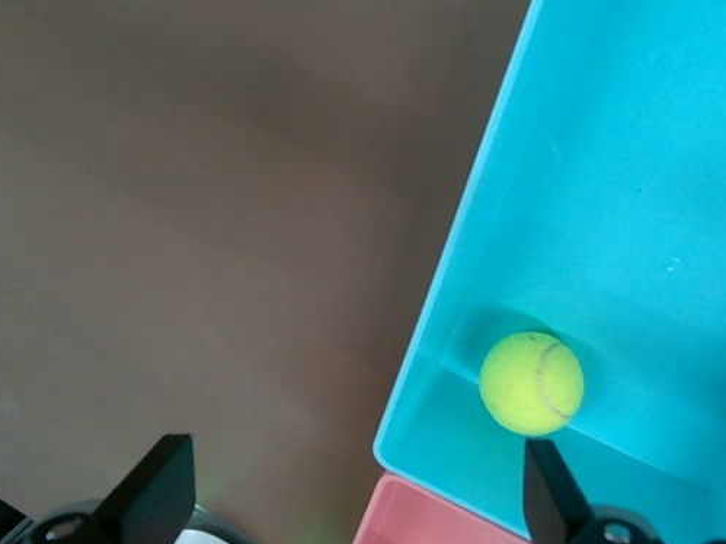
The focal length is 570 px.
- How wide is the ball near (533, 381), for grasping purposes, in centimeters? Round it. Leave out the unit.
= 7
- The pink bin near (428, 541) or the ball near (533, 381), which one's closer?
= ball
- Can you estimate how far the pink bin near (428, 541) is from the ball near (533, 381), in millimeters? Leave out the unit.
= 260
